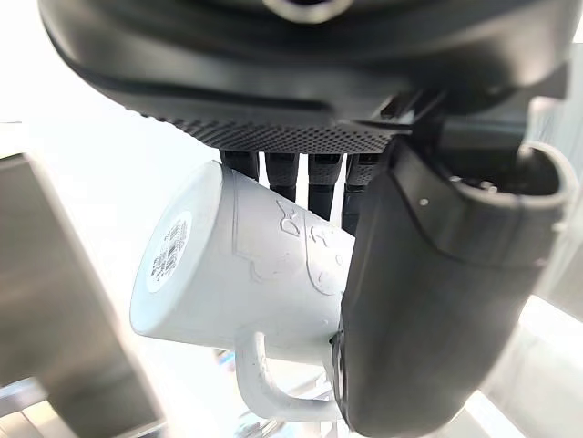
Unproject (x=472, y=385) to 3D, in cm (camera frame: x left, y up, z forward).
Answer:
(-3.8, -3.5, 6.1)

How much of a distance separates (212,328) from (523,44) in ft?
0.30

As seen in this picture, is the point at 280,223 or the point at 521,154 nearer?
the point at 521,154

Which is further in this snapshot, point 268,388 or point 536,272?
point 268,388

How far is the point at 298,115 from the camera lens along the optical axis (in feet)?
0.18

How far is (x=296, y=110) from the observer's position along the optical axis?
0.172ft

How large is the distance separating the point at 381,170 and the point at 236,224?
0.04 m

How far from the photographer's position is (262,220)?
0.08 metres

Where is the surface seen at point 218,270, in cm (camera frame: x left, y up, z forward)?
(2.4, -1.1, 7.5)

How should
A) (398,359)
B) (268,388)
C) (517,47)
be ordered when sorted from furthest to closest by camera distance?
(268,388) → (398,359) → (517,47)

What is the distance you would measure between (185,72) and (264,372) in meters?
0.08

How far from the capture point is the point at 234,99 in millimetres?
50

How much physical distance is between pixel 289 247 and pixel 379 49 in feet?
0.19

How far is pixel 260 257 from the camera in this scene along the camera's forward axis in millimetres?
81

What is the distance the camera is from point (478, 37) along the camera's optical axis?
3.8 cm

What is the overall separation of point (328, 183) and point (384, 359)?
0.287ft

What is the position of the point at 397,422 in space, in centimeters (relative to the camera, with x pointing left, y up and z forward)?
(-2.5, -5.0, 7.1)

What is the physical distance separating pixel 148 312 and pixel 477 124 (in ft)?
0.32

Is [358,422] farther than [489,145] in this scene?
Yes

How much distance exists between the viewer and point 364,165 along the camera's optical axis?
116 mm

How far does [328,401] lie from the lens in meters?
0.09

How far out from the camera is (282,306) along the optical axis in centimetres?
8.5

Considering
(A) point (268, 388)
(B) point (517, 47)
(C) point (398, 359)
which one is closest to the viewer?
(B) point (517, 47)
